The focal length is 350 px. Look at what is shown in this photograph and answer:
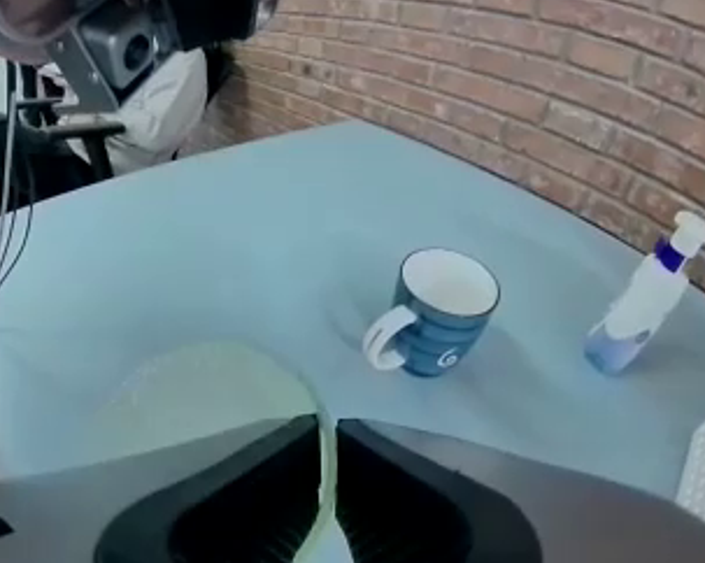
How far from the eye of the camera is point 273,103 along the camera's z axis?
106.9 centimetres

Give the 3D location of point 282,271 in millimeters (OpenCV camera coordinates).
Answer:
(-78, -11, 389)

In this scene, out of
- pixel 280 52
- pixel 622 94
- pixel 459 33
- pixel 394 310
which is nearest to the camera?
pixel 394 310

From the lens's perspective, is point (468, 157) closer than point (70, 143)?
Yes

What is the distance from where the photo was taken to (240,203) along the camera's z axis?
1.570 ft

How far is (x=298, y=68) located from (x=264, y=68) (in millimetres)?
197

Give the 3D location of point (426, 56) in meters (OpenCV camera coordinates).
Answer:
(0.160, -0.457, 0.634)

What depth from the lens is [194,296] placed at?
1.127ft

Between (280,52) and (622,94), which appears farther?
(280,52)

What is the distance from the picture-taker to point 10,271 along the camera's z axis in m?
0.323

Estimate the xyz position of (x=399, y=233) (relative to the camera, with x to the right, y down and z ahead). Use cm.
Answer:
(6.3, -6.3, 46.7)

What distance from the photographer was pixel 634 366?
32.9 centimetres

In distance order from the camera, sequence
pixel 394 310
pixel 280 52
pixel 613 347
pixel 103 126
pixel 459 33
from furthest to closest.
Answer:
pixel 280 52
pixel 103 126
pixel 459 33
pixel 613 347
pixel 394 310

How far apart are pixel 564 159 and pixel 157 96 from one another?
1102 millimetres

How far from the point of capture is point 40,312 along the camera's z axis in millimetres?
294

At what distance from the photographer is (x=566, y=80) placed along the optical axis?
0.480 metres

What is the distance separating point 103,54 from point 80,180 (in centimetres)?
98.6

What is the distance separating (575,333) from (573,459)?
150 millimetres

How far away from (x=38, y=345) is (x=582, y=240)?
28.36 inches

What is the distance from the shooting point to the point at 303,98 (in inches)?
37.46

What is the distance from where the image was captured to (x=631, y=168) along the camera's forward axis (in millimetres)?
471

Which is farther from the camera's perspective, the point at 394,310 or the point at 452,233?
the point at 452,233

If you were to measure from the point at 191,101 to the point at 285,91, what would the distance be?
320 mm
